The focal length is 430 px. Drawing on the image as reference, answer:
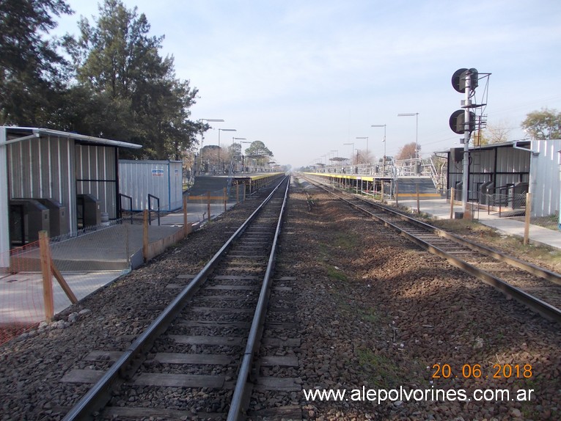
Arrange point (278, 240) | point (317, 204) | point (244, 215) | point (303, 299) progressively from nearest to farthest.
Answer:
point (303, 299) → point (278, 240) → point (244, 215) → point (317, 204)

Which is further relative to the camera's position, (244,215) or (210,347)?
(244,215)

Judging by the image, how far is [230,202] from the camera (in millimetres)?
30560

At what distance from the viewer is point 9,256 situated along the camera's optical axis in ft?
29.9

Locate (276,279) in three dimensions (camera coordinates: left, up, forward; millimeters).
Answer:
(87, -1372, 8414)

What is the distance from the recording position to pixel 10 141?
8.72 meters

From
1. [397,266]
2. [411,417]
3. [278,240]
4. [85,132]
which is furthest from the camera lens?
[85,132]

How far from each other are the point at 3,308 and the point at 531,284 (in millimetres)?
9405

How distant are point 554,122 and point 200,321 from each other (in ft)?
215

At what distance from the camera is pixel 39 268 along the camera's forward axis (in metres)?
9.21

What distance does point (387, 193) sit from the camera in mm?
36977

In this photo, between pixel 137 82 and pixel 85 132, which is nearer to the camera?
pixel 85 132

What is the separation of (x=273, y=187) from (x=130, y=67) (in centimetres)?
2846

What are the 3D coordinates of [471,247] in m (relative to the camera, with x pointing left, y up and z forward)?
(-5.42, -1.05, 12.04)

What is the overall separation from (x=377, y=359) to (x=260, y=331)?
1.52 metres

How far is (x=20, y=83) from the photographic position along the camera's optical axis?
2166 cm

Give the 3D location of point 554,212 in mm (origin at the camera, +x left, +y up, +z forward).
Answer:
(-11955, -81, 18541)

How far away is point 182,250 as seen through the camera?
11.7 meters

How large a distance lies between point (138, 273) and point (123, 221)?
9.38m

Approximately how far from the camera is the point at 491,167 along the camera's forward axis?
26.5 m

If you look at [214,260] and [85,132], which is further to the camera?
[85,132]

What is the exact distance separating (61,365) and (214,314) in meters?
2.22

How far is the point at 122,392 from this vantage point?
417cm
